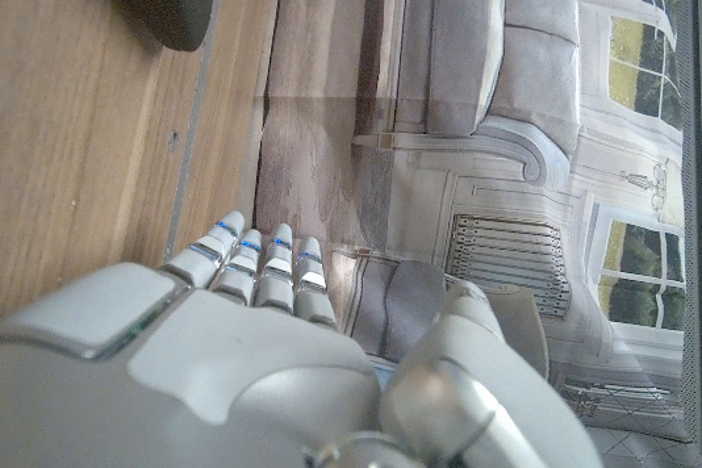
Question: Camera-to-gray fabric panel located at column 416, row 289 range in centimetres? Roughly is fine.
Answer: approximately 52 centimetres

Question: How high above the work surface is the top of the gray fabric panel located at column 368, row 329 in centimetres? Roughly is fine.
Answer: approximately 28 centimetres

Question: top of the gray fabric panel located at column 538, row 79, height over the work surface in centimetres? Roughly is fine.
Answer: approximately 53 centimetres

